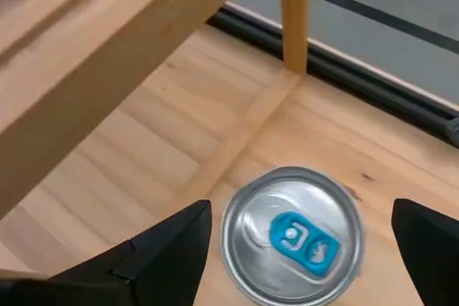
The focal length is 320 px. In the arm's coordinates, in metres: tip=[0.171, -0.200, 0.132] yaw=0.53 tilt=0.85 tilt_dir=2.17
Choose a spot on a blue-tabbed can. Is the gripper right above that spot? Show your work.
Blue-tabbed can: pixel (293, 238)
Where the gripper would land: (305, 261)
Offset right in the picture: about -0.007 m
Offset up in the picture: about 0.014 m
Picture right, in the arm's axes = (cos(yaw), sin(yaw)) = (cos(0.53), sin(0.53)) = (0.863, 0.506)
Picture up, in the arm's axes = (-sin(yaw), cos(yaw)) = (-0.506, 0.863)
Move = offset right * picture right + offset up * picture up = -0.007 * (0.863, 0.506) + 0.014 * (-0.506, 0.863) = (-0.013, 0.009) m
New position = tip + move = (0.171, -0.200) + (-0.013, 0.009) = (0.158, -0.191) m
Length of the move = sqrt((-0.013)^2 + 0.009^2) = 0.016 m
Lined up (within 0.02 m)? 0.016 < 0.02, so yes
